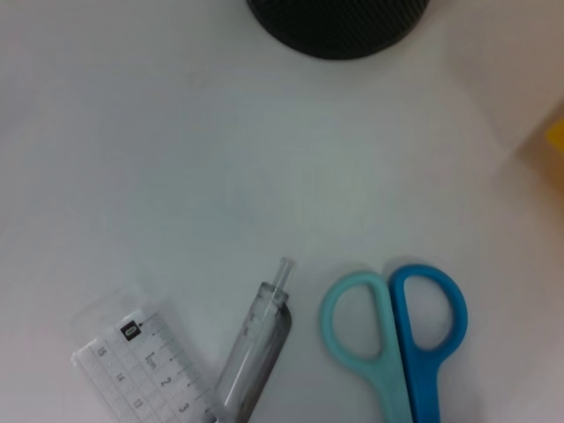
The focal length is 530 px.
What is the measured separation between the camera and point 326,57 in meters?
0.203

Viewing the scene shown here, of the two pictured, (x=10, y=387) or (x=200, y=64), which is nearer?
(x=10, y=387)

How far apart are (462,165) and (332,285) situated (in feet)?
0.216

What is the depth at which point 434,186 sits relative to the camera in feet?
0.638

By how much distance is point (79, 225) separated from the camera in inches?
7.28

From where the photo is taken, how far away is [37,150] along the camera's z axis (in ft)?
0.629

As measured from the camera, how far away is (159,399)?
0.164m

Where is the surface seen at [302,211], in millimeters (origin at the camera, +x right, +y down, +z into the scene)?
(5, -1, 190)

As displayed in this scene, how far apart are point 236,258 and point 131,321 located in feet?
0.130

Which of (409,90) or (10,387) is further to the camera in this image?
(409,90)

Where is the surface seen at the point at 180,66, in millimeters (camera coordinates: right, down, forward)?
(-40, -55, 201)

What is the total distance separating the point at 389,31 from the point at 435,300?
0.098 metres

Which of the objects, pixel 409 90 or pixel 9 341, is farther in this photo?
pixel 409 90

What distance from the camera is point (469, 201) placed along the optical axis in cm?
19.4

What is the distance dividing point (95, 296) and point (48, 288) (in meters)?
0.016

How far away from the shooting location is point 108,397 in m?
0.163

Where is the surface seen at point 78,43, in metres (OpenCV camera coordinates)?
(-0.079, -0.064, 0.202)

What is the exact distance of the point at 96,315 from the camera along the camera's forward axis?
177 mm

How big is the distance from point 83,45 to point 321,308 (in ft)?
0.432

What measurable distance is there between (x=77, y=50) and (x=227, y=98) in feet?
0.194

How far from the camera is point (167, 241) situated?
0.185 m
